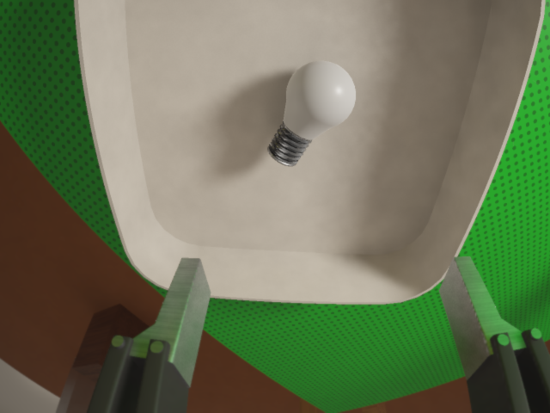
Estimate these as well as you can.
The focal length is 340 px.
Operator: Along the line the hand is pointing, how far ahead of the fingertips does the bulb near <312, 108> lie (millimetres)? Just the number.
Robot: 109
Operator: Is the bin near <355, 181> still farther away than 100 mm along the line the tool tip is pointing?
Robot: yes
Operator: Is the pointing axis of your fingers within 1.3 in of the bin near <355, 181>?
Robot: no
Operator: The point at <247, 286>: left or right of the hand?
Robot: left
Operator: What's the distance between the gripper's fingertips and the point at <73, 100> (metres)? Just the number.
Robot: 0.266
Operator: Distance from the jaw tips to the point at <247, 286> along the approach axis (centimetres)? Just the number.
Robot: 10.3
